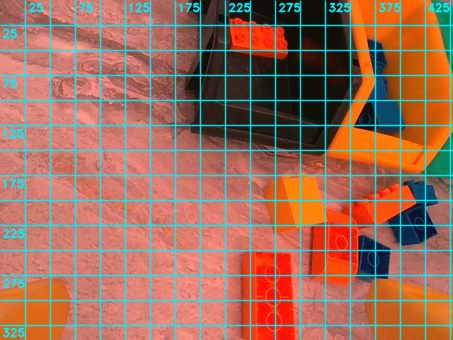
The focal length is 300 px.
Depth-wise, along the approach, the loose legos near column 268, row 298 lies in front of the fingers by 0.09 meters.
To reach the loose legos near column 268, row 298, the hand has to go right.
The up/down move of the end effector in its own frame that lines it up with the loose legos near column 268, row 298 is 0.10 meters down.
